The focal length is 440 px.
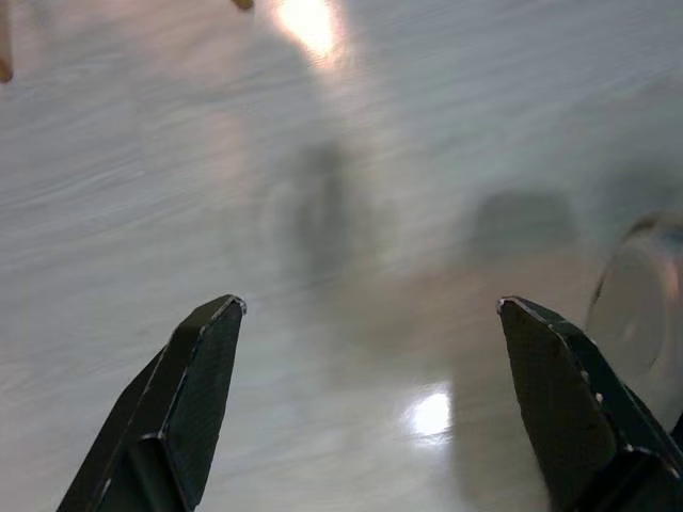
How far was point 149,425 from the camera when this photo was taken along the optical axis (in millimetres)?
68

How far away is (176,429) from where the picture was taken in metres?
0.071

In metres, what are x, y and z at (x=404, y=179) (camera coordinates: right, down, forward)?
(0.068, -0.083, 0.486)

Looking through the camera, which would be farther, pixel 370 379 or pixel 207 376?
pixel 370 379

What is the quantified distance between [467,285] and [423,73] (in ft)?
0.806

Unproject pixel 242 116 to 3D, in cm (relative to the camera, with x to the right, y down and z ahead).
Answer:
(-12.3, -16.6, 52.6)

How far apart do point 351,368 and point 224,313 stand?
1.266 ft

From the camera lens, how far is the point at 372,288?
18.77 inches

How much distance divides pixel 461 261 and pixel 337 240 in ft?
0.450

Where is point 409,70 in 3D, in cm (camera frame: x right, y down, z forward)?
(7.4, -21.0, 49.8)

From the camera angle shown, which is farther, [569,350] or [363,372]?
[363,372]

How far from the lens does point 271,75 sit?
1.723ft

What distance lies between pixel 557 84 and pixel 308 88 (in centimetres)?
27.8

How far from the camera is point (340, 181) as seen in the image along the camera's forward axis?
498 millimetres

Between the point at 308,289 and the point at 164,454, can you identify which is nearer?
the point at 164,454

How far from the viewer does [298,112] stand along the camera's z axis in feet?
1.690

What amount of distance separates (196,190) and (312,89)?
0.184 meters

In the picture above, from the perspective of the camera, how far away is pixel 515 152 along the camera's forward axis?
0.468m

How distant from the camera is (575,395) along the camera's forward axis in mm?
75

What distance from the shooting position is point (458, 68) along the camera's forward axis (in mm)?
488

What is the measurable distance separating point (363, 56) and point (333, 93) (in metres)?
0.056
